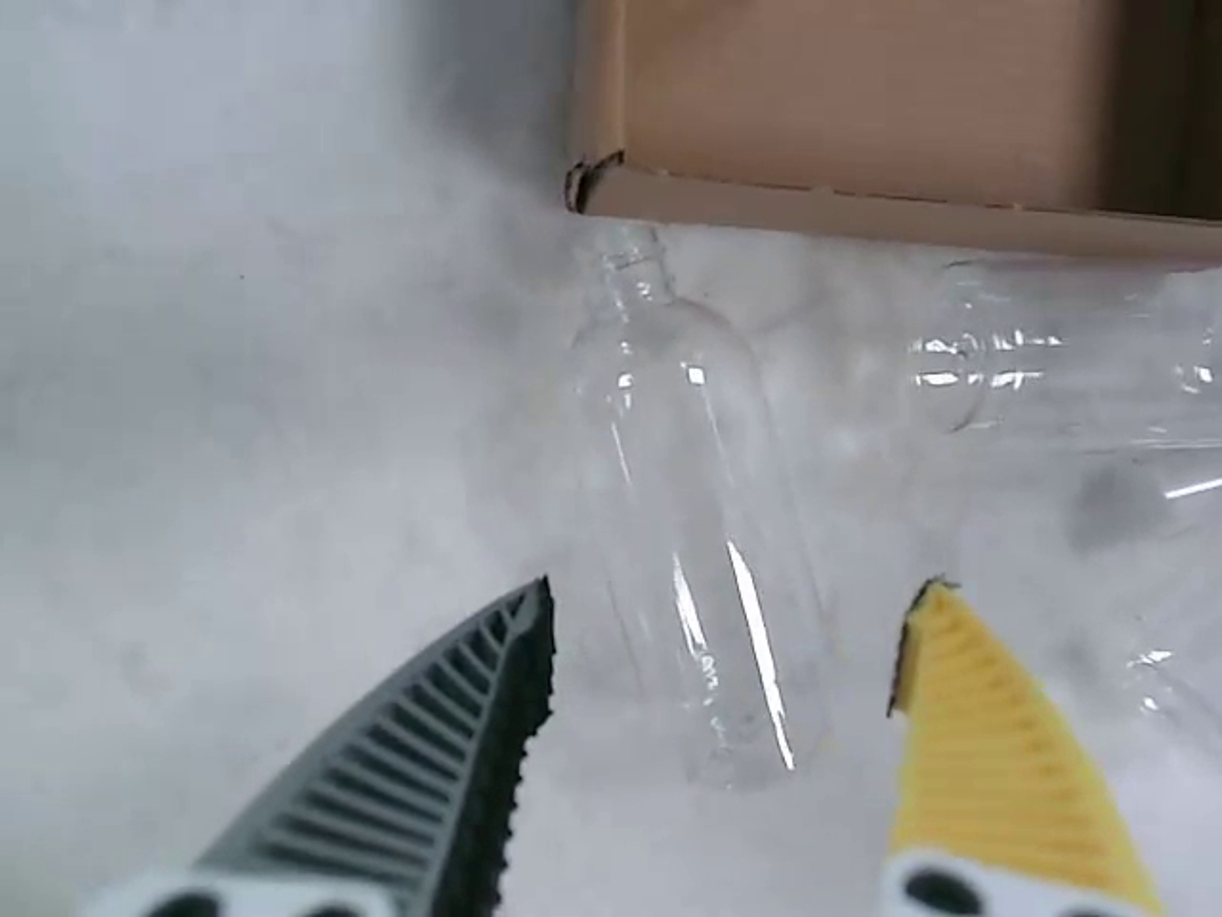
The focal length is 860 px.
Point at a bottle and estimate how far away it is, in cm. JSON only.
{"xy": [697, 535], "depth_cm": 20.4}
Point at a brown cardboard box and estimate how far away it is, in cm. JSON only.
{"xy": [1041, 125], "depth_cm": 20.2}
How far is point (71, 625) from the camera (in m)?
0.187
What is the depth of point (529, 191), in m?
0.192
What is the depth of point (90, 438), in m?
0.184
